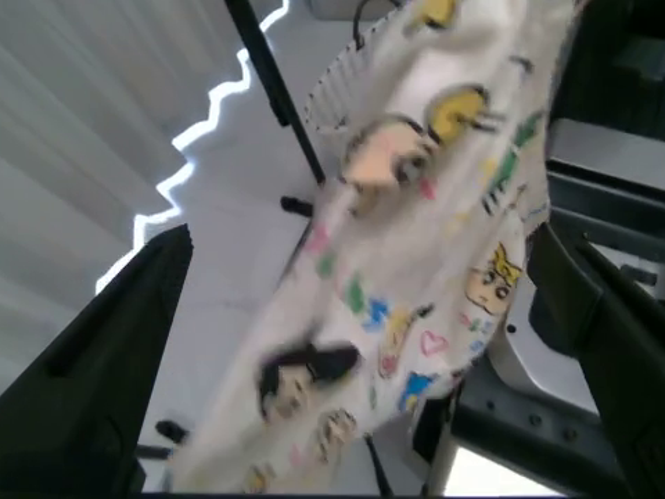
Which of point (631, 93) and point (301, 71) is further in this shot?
point (301, 71)

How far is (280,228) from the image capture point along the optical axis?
1.41 metres

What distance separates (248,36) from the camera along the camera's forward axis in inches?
31.23

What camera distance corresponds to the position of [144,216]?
1.52 metres

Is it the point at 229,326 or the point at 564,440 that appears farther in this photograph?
the point at 229,326

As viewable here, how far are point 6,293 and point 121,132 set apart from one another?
1.770 feet

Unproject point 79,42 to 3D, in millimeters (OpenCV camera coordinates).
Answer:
(-627, -514, 1106)

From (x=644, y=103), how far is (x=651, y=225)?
123mm

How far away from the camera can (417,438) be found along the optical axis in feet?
2.67

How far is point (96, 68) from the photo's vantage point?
3.860ft

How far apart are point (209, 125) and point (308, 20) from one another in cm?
61.7

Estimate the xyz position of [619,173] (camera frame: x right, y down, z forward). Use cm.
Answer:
(25.3, -6.6, 40.1)

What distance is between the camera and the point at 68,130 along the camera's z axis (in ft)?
3.84

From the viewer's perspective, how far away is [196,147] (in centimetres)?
160.0

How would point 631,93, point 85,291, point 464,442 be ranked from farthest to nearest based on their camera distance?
point 85,291, point 631,93, point 464,442

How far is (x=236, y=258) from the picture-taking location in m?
1.39

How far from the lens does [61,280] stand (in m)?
1.32

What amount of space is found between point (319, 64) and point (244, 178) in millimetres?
549

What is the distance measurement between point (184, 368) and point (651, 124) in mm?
1178

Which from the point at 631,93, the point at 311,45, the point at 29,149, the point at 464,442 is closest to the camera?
the point at 464,442

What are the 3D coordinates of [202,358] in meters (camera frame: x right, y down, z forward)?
(-0.361, 0.303, 1.257)

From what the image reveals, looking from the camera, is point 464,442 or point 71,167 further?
point 71,167

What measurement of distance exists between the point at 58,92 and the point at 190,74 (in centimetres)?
46.0
